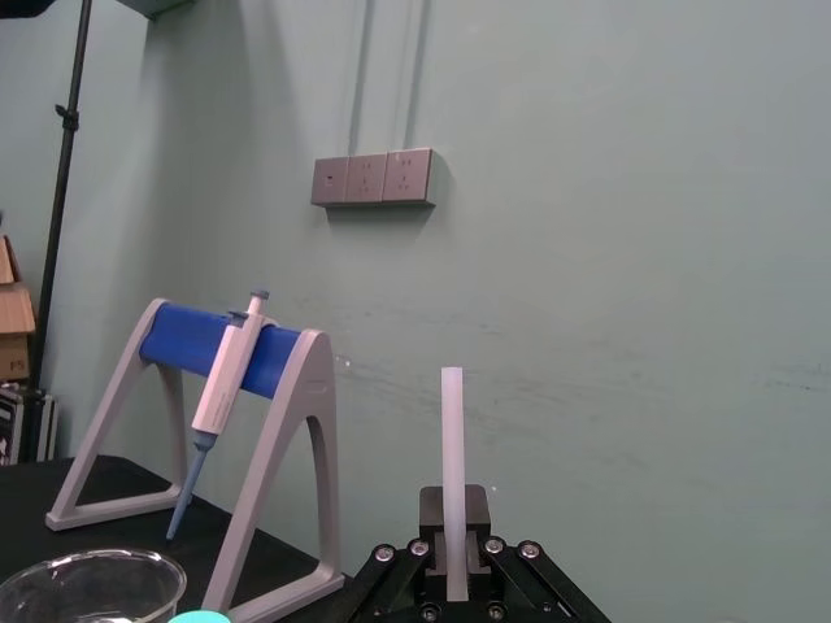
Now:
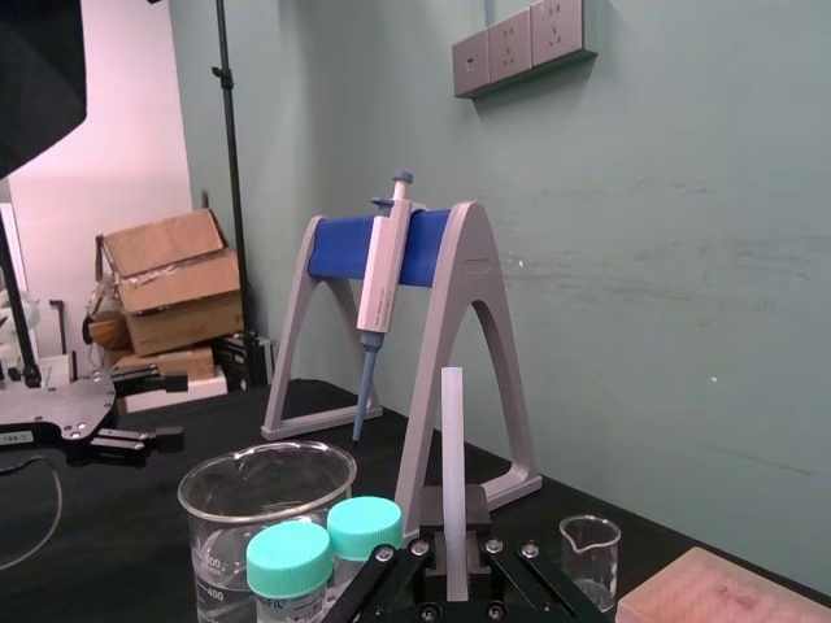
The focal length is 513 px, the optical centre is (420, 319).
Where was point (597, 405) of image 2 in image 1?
[399, 503]
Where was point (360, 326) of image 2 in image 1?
[195, 425]
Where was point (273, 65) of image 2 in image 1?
[123, 110]
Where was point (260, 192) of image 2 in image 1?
[77, 231]
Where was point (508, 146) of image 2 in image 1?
[351, 257]
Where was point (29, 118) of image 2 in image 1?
out of view
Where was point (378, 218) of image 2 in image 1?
[231, 328]
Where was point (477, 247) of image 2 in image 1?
[318, 369]
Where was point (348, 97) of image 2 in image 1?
[203, 169]
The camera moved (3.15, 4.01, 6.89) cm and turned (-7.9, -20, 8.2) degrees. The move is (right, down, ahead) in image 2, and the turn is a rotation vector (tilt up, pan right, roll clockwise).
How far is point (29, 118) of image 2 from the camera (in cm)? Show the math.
In image 1: out of view, so can't triangulate
Depth ≈ 107.3 cm
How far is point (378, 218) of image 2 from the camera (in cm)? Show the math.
In image 1: (231, 328)
Lens distortion: small
Without the rotation = (231, 328) rotated by (7.9, 20, -8.2) degrees = (415, 271)
Disparity in y = 271 - 218 = 53 px
Pixels from centre = 271 - 319 = -48 px
Depth = (focal length * move down - pixels from centre * move ahead) / disparity = (513 * 4.01 - (-48) * 6.89) / 53 = (2057.13 - (-330.72)) / 53 = 2387.85 / 53 = 45.1 cm
